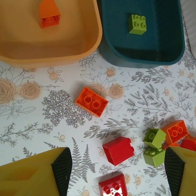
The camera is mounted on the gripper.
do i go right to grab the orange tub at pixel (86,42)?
no
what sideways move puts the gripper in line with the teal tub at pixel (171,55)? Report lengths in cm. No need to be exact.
right 11 centimetres
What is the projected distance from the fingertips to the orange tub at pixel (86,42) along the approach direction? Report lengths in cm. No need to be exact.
23 centimetres
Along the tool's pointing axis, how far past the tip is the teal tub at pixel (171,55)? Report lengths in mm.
263 millimetres
